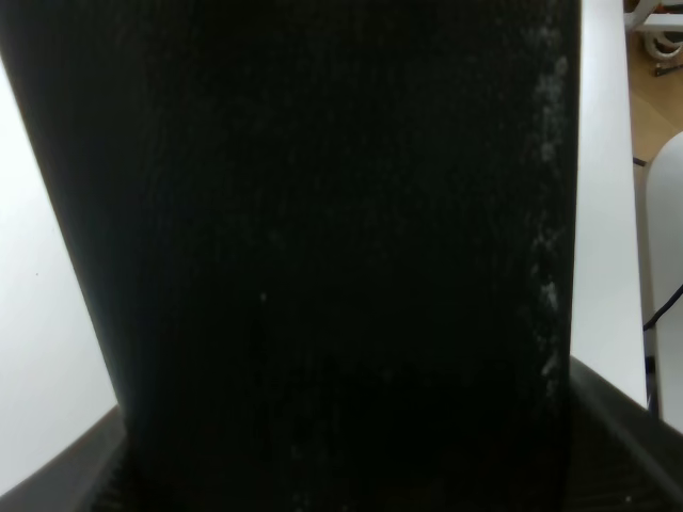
proximity winner the spot at pixel (593, 486) vs the spot at pixel (38, 191) ... the spot at pixel (593, 486)
the spot at pixel (233, 459) depth value ... 8.3 cm
distance from camera to the spot at pixel (32, 288) ... 36.0 cm
measured depth of the spot at pixel (625, 319) ... 33.6 cm
distance between the spot at pixel (233, 459) and the spot at pixel (625, 319) ... 29.9 cm
dist the spot at pixel (610, 44) to the spot at pixel (604, 92) ... 3.0 cm
